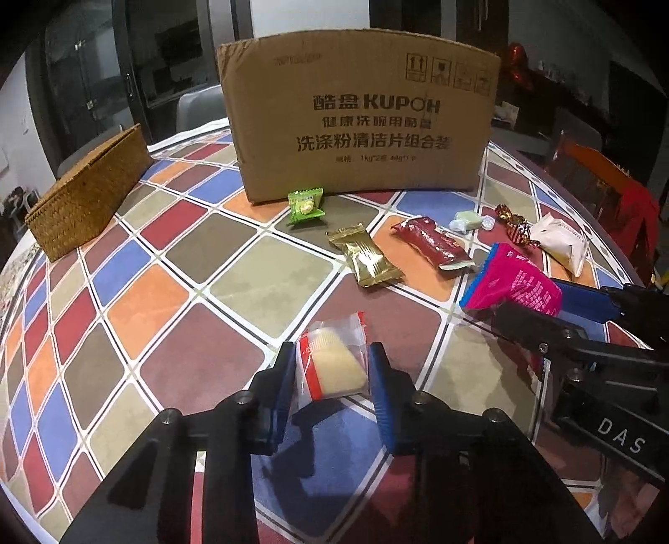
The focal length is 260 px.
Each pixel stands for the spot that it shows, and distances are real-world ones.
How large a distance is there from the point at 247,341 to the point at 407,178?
0.19m

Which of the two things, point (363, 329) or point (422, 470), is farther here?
point (363, 329)

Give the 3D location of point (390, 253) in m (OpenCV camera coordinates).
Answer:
(0.042, -0.022, 0.178)

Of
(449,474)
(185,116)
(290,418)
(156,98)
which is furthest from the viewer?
(156,98)

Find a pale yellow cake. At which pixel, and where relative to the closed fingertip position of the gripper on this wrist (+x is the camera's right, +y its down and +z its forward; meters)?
[334, 368], offset (0.002, 0.002, -0.023)

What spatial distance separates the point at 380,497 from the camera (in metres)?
0.09

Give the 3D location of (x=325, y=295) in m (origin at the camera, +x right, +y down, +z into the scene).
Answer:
(-0.004, 0.007, 0.159)

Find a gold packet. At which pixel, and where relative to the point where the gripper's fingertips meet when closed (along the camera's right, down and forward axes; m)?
(366, 260), offset (0.022, -0.050, 0.031)

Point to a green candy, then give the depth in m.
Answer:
[307,205], 0.194 m

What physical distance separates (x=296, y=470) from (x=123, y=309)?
177mm

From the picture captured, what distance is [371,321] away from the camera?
0.15 metres

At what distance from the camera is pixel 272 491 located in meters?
0.09

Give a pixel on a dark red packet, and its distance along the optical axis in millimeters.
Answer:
[435,242], 160 millimeters

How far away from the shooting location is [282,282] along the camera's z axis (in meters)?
0.17

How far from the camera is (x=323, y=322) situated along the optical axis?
0.13 m

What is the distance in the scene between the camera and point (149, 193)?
284 mm

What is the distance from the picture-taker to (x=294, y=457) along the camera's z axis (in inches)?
3.92

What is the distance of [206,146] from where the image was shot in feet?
1.25

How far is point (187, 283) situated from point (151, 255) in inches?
2.77

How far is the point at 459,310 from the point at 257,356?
0.404ft

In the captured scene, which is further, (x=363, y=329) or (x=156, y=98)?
(x=156, y=98)

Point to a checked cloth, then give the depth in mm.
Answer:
[167,293], 166 mm

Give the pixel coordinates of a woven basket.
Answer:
(87, 193)
